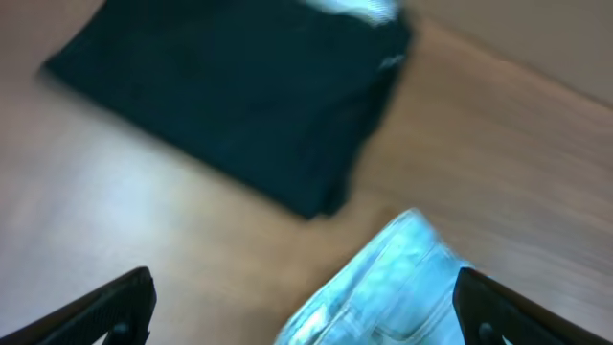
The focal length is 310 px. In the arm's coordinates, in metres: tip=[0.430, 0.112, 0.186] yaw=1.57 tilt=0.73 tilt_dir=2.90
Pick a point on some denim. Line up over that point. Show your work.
Denim: pixel (381, 305)
Where the gripper would land: (260, 262)
Offset right in the image ≈ 0.117 m
Offset up in the image ≈ -0.039 m
Image right, in the arm's axes = (cos(yaw), sin(yaw)) = (cos(1.57), sin(1.57)) = (0.001, 1.000)
Image up, in the arm's axes = (-sin(yaw), cos(yaw)) = (-1.000, 0.001)
Move = offset right × image right + offset up × image up = 0.117 × (0.001, 1.000) + (-0.039) × (-1.000, 0.001) = (0.039, 0.117) m
Target = tip + move = (0.430, 0.112) + (0.039, 0.117) = (0.469, 0.229) m
Length of the move = √(0.039² + 0.117²) = 0.123 m
Lined up already (within 0.02 m)? 0.123 ≥ 0.02, so no
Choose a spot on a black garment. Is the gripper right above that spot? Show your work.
Black garment: pixel (254, 80)
Where the gripper would land: (260, 262)
Offset right in the image ≈ -0.015 m
Offset up in the image ≈ 0.156 m
Image right, in the arm's axes = (cos(yaw), sin(yaw)) = (cos(1.57), sin(1.57)) = (0.001, 1.000)
Image up, in the arm's axes = (-sin(yaw), cos(yaw)) = (-1.000, 0.001)
Move = offset right × image right + offset up × image up = -0.015 × (0.001, 1.000) + 0.156 × (-1.000, 0.001) = (-0.156, -0.015) m
Target = tip + move = (0.430, 0.112) + (-0.156, -0.015) = (0.274, 0.097) m
Length of the move = √((-0.156)² + (-0.015)²) = 0.157 m
Lined up (within 0.02 m)? 0.157 ≥ 0.02, so no
